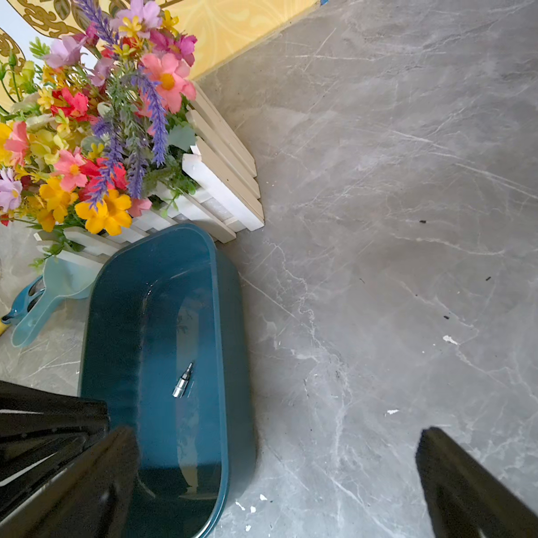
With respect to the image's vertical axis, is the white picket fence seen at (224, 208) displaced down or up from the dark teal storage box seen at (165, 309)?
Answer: up
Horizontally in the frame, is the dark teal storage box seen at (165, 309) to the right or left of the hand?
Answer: left
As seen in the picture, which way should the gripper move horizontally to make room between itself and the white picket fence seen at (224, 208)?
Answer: right
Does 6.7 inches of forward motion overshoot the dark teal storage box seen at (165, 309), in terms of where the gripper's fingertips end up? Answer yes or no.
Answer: no
